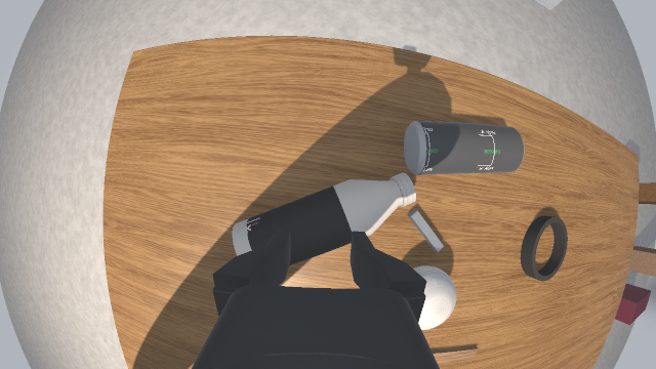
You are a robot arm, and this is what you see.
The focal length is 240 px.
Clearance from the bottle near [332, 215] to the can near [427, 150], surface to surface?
0.4 inches
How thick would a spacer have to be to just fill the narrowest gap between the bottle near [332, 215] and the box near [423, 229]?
0.7 inches
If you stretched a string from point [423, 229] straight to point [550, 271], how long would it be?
9.4 inches
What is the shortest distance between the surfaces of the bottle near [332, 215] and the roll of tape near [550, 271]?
7.6 inches
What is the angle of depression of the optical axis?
88°
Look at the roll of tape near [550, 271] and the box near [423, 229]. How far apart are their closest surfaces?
5.5 inches
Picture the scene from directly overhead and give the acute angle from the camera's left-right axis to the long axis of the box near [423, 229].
50°
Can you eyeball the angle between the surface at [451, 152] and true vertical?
72°
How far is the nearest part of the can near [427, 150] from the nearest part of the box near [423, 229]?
1.4 inches
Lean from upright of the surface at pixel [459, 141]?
87°
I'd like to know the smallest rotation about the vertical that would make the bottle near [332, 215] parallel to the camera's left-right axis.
21°
